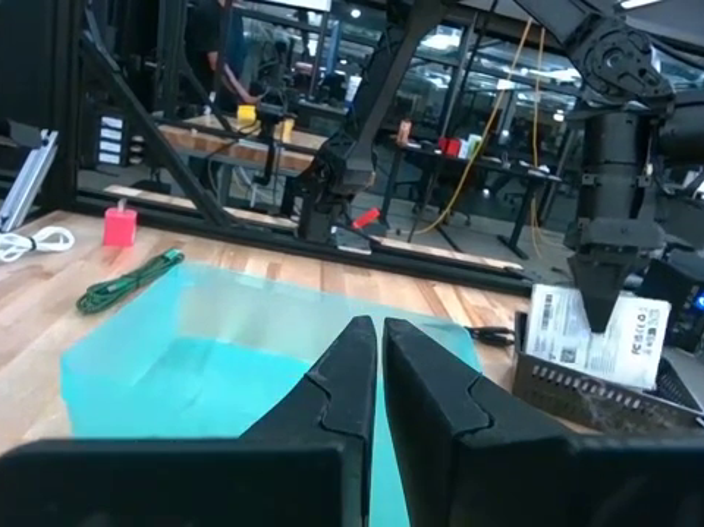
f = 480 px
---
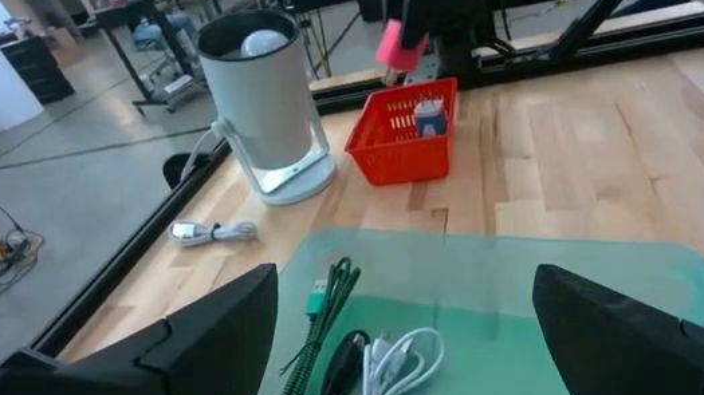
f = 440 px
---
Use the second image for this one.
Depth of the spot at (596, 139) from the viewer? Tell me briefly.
The camera is 44.1 centimetres from the spot at (596, 139).
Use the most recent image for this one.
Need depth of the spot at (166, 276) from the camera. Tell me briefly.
The camera is 47.0 centimetres from the spot at (166, 276).
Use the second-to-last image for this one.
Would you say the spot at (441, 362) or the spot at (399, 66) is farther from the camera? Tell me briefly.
The farther one is the spot at (399, 66).
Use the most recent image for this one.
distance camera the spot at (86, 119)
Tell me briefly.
Somewhere near 449.7 centimetres.
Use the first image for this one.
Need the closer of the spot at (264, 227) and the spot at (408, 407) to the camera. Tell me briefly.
The nearer one is the spot at (408, 407).
